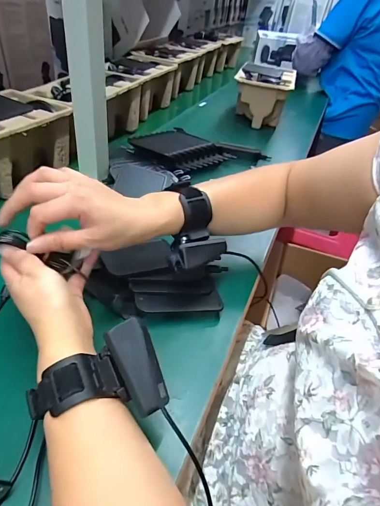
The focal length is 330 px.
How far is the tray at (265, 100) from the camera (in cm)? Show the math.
Edges: (258, 64), (258, 129)
Actual size ≈ 17.4 cm
Apparent size = 129 − 64 = 65 px
Depth = focal length × actual size ÷ apparent size = 330 × 17.4 ÷ 65 = 88.3 cm
